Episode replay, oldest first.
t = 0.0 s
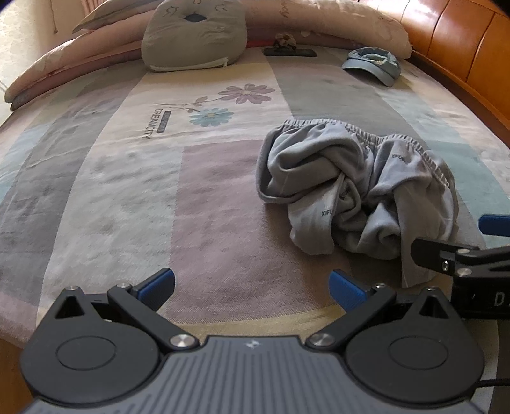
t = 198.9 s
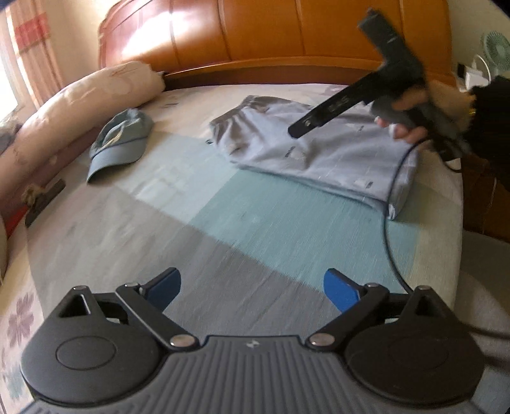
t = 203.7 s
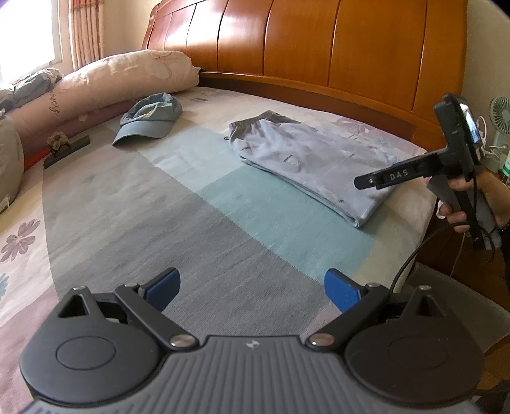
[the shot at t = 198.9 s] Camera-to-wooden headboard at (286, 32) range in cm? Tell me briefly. 48.4 cm from the camera.
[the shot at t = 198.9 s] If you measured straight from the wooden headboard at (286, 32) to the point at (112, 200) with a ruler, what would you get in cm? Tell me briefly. Just about 57.6 cm.
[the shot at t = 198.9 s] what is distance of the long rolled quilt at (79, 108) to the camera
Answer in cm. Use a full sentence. The camera is 54.5 cm from the long rolled quilt at (79, 108).
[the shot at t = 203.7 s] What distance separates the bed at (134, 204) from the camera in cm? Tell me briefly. It's about 32.6 cm away.
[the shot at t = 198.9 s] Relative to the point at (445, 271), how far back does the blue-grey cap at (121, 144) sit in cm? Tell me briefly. 28.1 cm farther.
